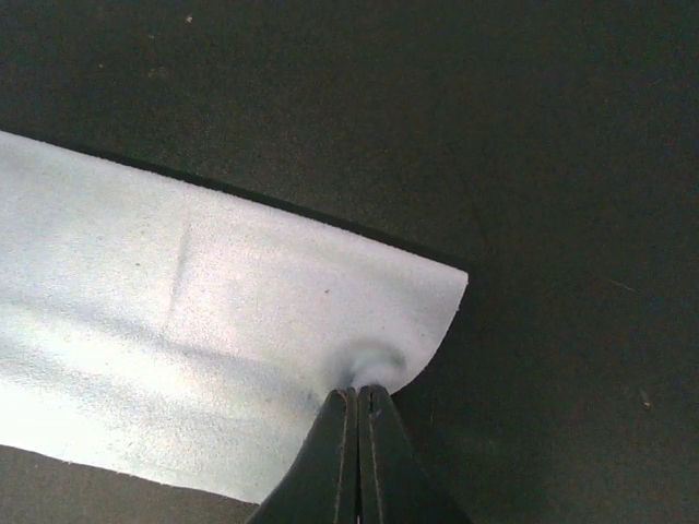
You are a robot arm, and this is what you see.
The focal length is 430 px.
Q: I want to know how far the point at (202, 48) is from the point at (350, 378). In cm, please. Return JSON.
A: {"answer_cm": 8.2}
Q: what is distance of the point at (350, 378) to the camera
In cm, please. Return JSON.
A: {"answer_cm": 9.6}
Q: distance the point at (173, 288) and the point at (575, 82)
In cm, please. Return JSON.
A: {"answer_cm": 10.0}
Q: What is the depth value of the point at (575, 82) (cm)? Return JSON.
A: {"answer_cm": 9.1}
Q: What's the camera's distance to the point at (246, 19) (cm)? Return JSON.
A: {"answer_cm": 9.5}
Q: What depth does the camera see the point at (362, 103) at (cm)? Return JSON.
A: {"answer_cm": 9.5}
Q: How far is the point at (60, 133) to the point at (246, 19) (cm)? Return JSON.
A: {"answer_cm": 5.1}
Q: What depth would a depth sensor at the camera report for the point at (173, 288) (cm)? Return JSON.
A: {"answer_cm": 9.7}
